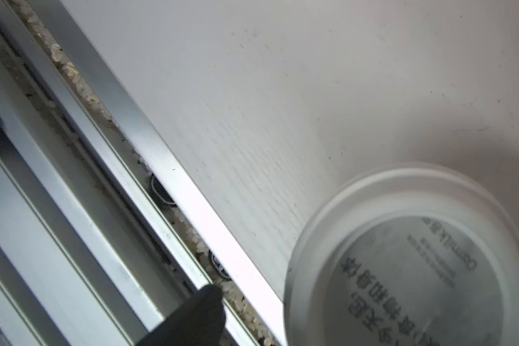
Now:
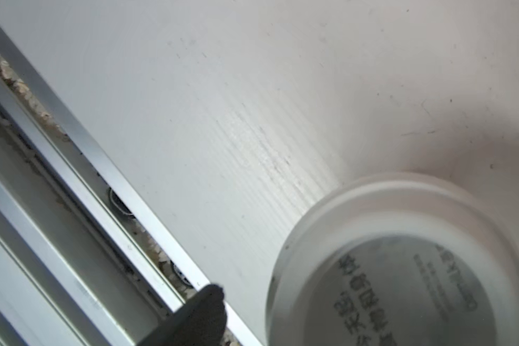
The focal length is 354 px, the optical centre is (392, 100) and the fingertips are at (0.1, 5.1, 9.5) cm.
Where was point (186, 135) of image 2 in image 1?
[242, 123]
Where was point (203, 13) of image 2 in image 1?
[268, 7]
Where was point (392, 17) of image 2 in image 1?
[445, 22]
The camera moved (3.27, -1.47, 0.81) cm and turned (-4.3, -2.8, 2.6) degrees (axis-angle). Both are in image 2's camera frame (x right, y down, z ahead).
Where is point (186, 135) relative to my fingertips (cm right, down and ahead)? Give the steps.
Match in image 1: (242, 123)
Lens distortion: small
Corrected for the turn = (242, 123) rotated by (4.3, 2.8, -2.6) degrees = (263, 102)
Parallax in x = 263 - 186 = 77 px
Pixels from centre = 263 - 392 = -129 px
Depth = (focal length · move right - pixels from centre · move ahead) / parallax = (354 · 3.27 - (-129) · 0.81) / 77 = (1157.58 - (-104.49)) / 77 = 1262.07 / 77 = 16.4 cm
Right of the camera = (x - centre x) · depth / focal length = (186 - 392) · 16.4 / 354 = -9.5 cm
Down from the camera = (y - centre y) · depth / focal length = (135 - 100) · 16.4 / 354 = 1.6 cm
Offset = (right, down, depth) - fingertips = (-9.5, 1.6, 16.4) - (0.1, 5.1, 9.5) = (-9.6, -3.5, 6.9) cm
Would the fingertips close on that exact spot? no
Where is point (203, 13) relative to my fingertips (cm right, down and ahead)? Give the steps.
Match in image 1: (268, 7)
Lens distortion: small
Corrected for the turn = (268, 7) rotated by (4.3, 2.8, -2.6) degrees = (280, -15)
Parallax in x = 280 - 203 = 77 px
Pixels from centre = 280 - 392 = -112 px
Depth = (focal length · move right - pixels from centre · move ahead) / parallax = (354 · 3.27 - (-112) · 0.81) / 77 = (1157.58 - (-90.72)) / 77 = 1248.3 / 77 = 16.2 cm
Right of the camera ≈ -8.7 cm
Down from the camera ≈ -3.7 cm
Offset = (right, down, depth) - fingertips = (-8.7, -3.7, 16.2) - (0.1, 5.1, 9.5) = (-8.8, -8.8, 6.7) cm
Would the fingertips close on that exact spot? no
